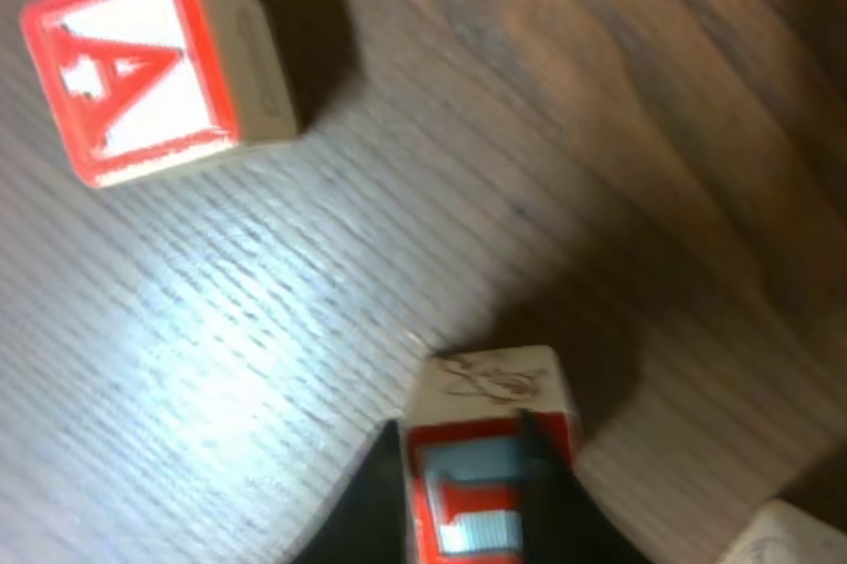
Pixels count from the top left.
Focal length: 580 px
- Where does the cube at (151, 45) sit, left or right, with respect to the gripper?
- left
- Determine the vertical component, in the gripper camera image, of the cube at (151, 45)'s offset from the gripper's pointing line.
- up: 2.5 inches
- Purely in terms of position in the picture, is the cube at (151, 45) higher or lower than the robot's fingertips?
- higher
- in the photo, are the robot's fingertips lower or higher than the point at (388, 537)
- higher
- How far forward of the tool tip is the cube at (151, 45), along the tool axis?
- 0.9 inches
